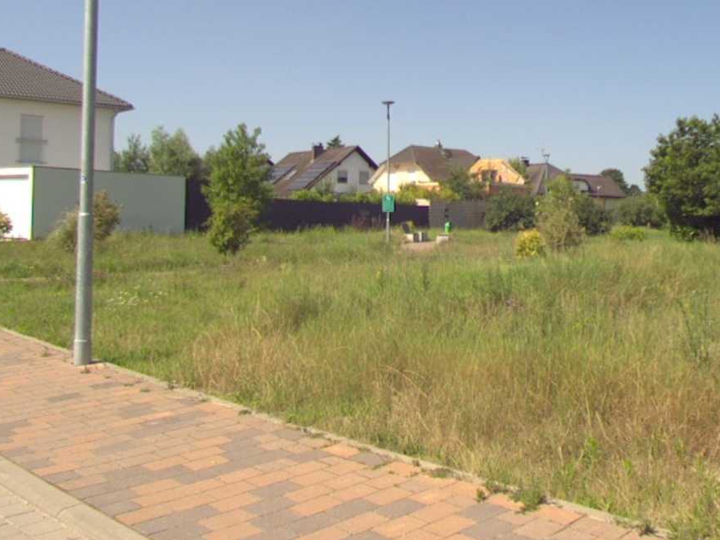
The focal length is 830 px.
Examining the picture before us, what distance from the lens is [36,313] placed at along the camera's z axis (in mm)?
10460

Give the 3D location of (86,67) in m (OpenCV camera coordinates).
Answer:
(-2.43, -1.77, 7.40)

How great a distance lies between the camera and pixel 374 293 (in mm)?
11821

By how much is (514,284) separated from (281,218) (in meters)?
27.5

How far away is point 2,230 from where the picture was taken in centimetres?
2551

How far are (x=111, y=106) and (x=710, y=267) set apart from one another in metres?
26.2

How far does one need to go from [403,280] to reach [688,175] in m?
29.7

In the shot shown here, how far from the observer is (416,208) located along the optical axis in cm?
5033

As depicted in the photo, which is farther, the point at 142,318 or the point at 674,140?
the point at 674,140

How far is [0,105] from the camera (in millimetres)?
34967

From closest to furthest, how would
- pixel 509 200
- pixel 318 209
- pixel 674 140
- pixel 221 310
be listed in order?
1. pixel 221 310
2. pixel 674 140
3. pixel 318 209
4. pixel 509 200

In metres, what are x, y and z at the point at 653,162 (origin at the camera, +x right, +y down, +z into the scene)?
(14.79, -5.23, 40.56)

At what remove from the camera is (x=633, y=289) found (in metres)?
16.5

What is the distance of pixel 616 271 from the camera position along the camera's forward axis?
58.3 ft

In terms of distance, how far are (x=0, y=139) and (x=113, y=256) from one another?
17085mm

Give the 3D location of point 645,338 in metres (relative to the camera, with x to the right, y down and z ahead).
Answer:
(3.99, 0.93, 11.44)

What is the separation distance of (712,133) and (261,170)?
2175cm

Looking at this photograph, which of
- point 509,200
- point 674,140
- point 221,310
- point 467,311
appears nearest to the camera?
point 221,310

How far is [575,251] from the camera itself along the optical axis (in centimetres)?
2042

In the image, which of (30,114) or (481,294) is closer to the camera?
(481,294)

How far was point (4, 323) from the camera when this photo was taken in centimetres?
984

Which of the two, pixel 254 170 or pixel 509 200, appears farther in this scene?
pixel 509 200

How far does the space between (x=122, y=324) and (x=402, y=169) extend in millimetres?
69400
